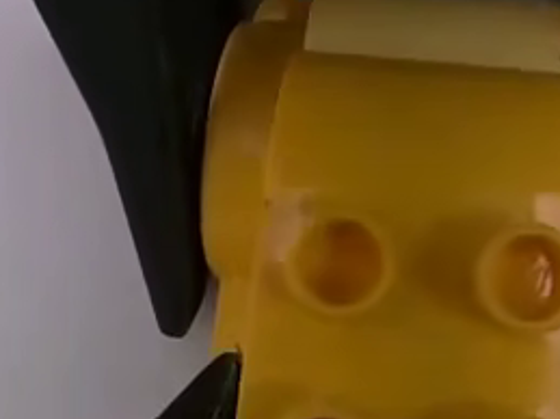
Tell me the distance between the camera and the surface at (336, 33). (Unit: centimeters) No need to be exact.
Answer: Roughly 10 cm.
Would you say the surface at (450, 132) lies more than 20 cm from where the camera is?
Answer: no
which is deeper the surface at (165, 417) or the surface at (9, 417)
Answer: The surface at (9, 417), by depth.
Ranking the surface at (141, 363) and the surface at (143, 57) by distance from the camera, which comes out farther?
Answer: I'd go with the surface at (141, 363).
